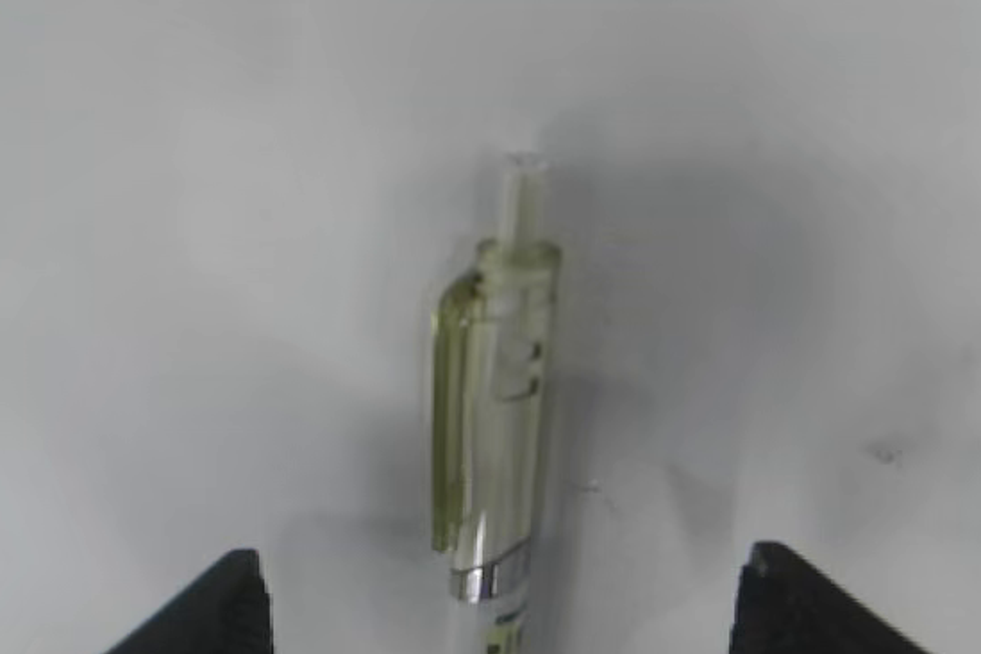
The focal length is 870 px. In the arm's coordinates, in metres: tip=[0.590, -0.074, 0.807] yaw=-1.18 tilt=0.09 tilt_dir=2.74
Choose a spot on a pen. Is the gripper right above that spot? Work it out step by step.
Pen: pixel (495, 310)
Spot straight below the gripper: (498, 556)
Offset right in the picture ≈ -0.001 m
Offset up in the picture ≈ 0.037 m
Picture right, in the arm's axes = (cos(yaw), sin(yaw)) = (cos(-1.18), sin(-1.18)) = (0.381, -0.925)
Picture up, in the arm's axes = (-sin(yaw), cos(yaw)) = (0.925, 0.381)
Move = offset right * picture right + offset up * picture up = -0.001 * (0.381, -0.925) + 0.037 * (0.925, 0.381) = (0.034, 0.015) m
Goal = tip + move = (0.590, -0.074) + (0.034, 0.015) = (0.624, -0.059) m
Length of the move = sqrt(0.034^2 + 0.015^2) = 0.037 m
Lined up (within 0.02 m)? 0.037 >= 0.02, so no
